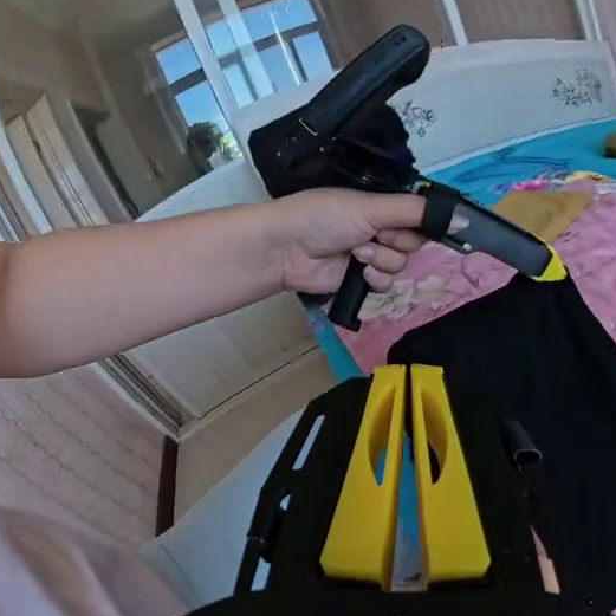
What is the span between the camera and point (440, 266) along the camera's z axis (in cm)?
67.7

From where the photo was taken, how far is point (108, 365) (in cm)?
159.2

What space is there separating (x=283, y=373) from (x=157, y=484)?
89.4 centimetres

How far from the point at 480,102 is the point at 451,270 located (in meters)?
1.064

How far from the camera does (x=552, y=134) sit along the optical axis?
1.199 metres

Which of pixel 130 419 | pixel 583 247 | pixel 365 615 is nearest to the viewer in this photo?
pixel 365 615

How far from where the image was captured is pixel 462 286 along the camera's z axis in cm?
58.2

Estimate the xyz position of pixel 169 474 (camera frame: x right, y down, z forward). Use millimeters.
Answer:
(-793, 835, 1596)

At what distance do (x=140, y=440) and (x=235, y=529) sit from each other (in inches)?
58.93

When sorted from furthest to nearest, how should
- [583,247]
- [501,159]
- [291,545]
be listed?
1. [501,159]
2. [583,247]
3. [291,545]

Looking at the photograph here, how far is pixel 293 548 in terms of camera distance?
0.188 feet

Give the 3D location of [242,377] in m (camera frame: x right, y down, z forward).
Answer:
(-0.372, 0.373, 1.835)

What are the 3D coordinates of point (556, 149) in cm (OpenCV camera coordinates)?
(99.0, -74.4, 107.7)

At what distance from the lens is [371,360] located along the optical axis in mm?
576

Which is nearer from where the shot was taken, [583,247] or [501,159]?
[583,247]

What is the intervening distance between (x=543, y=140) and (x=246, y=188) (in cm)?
135.9

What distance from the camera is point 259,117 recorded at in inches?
47.05

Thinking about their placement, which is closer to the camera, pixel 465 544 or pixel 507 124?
pixel 465 544

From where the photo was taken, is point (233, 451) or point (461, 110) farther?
point (233, 451)

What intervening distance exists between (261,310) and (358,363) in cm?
112.9

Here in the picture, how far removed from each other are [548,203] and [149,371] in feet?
6.186

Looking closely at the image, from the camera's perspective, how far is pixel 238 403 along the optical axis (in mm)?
1871

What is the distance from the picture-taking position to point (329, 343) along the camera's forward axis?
754 millimetres
